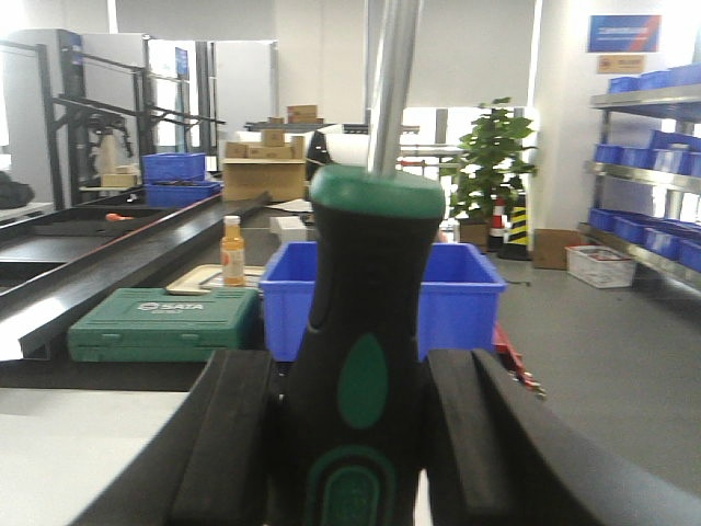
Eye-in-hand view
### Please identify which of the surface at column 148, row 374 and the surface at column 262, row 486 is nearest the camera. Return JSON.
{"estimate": "surface at column 262, row 486"}

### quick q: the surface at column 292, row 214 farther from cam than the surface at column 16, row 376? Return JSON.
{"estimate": true}

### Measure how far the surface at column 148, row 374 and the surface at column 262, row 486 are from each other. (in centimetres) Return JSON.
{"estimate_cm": 106.1}

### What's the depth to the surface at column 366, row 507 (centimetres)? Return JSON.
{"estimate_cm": 9.6}

